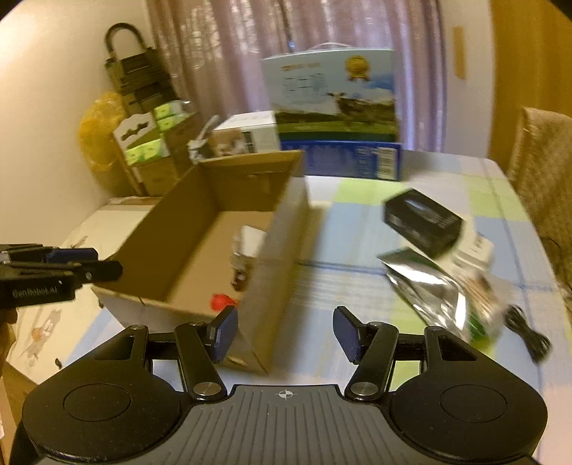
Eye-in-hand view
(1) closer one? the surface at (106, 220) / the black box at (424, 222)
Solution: the black box at (424, 222)
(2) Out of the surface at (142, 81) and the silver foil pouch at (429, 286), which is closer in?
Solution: The silver foil pouch at (429, 286) is nearer the lens.
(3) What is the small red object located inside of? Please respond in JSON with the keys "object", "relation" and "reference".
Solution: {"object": "small red object", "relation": "in", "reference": "open cardboard box"}
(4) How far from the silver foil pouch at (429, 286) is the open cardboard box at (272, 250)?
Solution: About 202 mm, straight-line.
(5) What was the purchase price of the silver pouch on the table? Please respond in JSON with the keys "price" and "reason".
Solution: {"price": null, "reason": "The price cannot be determined from the photo."}
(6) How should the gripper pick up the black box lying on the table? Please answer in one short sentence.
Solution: Grasp it gently by two opposite sides and lift it straight up.
